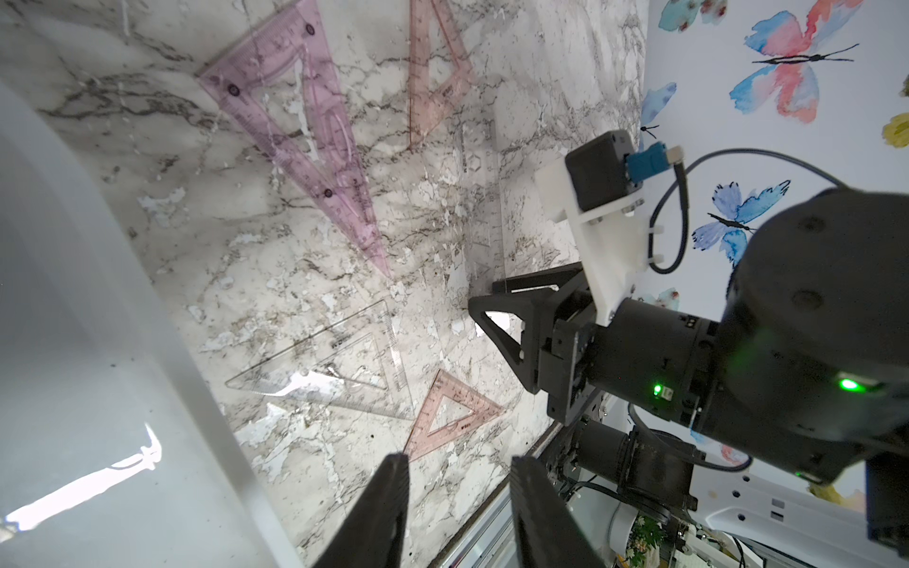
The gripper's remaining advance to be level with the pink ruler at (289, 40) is 112 mm.
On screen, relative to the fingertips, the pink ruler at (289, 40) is higher.
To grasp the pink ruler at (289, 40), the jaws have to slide left.
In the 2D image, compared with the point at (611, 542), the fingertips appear higher.
